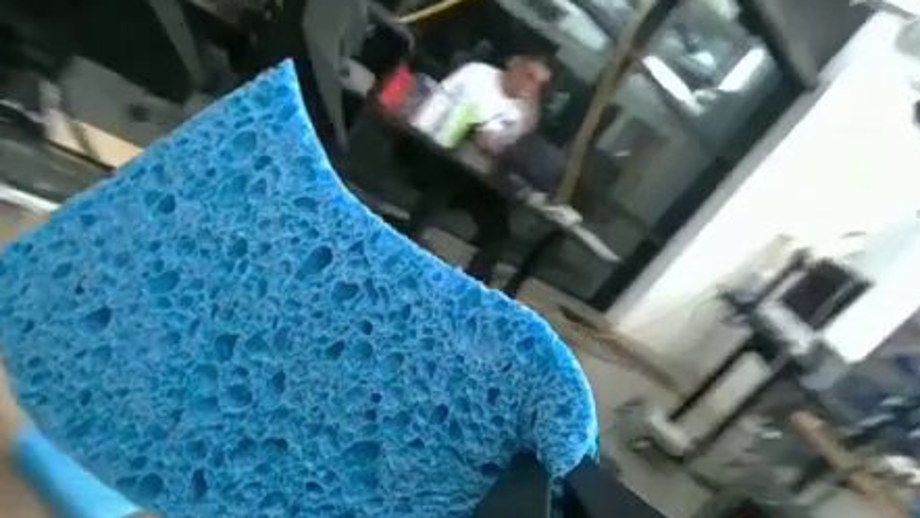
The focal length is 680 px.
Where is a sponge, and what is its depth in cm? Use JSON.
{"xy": [515, 439], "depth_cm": 11.5}
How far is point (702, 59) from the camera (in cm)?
452.9
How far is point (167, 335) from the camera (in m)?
0.122
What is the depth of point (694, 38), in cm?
439.3
